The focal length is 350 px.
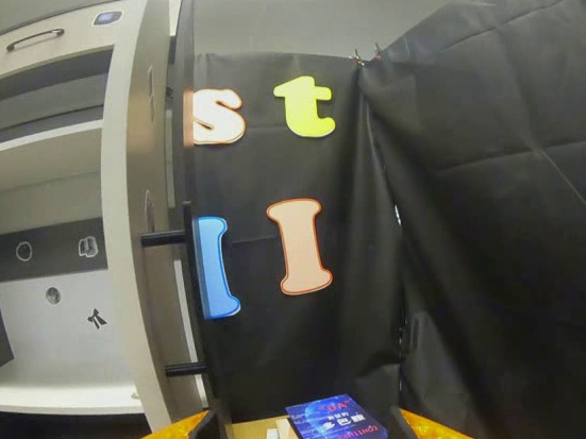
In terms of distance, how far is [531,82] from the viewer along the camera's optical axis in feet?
1.75

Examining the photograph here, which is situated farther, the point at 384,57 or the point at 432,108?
the point at 384,57

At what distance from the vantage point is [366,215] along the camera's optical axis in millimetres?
1086

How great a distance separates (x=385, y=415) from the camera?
936 millimetres

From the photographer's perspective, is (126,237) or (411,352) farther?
(411,352)

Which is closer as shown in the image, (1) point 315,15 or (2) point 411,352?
(2) point 411,352

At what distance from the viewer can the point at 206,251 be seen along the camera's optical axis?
2.904 feet

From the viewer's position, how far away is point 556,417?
45.6cm

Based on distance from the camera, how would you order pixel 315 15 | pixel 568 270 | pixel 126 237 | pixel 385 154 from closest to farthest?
1. pixel 126 237
2. pixel 568 270
3. pixel 385 154
4. pixel 315 15

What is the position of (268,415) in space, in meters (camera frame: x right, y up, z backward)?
(-0.081, -0.682, -0.899)

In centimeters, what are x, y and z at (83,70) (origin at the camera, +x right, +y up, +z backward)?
(-34.8, 30.4, -44.8)

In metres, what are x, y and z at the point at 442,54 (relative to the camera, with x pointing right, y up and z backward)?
(0.397, 0.535, -0.780)

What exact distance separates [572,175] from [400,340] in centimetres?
78.1

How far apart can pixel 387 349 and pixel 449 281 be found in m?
0.35

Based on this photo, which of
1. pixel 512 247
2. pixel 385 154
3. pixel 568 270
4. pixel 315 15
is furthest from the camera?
pixel 315 15

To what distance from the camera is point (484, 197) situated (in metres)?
0.70

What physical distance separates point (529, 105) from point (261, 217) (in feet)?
2.55

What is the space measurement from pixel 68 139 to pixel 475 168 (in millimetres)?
800

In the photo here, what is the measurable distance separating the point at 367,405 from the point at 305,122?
3.604 ft

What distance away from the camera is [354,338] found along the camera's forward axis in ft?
3.35

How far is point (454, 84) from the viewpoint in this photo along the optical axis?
0.76m

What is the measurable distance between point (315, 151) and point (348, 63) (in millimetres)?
498

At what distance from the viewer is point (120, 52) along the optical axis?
173 mm
